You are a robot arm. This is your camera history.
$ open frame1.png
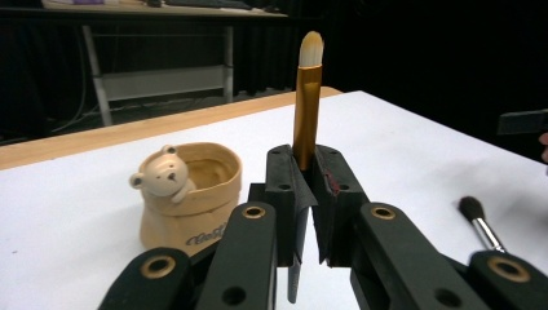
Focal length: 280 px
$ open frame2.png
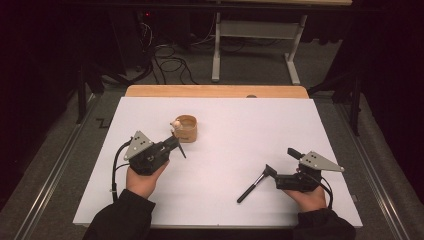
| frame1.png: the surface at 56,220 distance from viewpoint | 25.6 centimetres |
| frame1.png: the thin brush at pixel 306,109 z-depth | 9.7 centimetres |
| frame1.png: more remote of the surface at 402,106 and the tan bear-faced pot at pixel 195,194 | The surface at 402,106 |
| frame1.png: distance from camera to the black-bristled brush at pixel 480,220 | 29.6 centimetres |
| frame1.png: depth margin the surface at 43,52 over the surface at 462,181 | 92.5 centimetres |
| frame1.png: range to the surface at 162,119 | 48.3 centimetres |
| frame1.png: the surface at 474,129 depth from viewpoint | 110.4 centimetres |
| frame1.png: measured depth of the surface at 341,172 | 8.8 centimetres |
